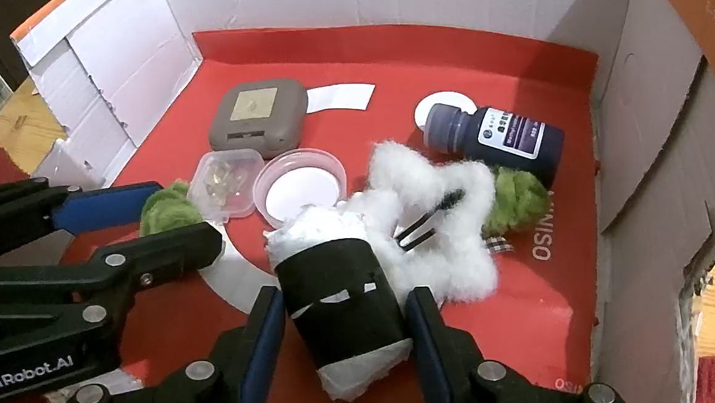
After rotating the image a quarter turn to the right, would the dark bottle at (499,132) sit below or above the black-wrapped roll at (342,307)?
below

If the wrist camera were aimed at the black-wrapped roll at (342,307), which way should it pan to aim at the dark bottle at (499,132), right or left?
right

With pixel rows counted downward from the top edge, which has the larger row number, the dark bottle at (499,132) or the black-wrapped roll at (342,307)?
the black-wrapped roll

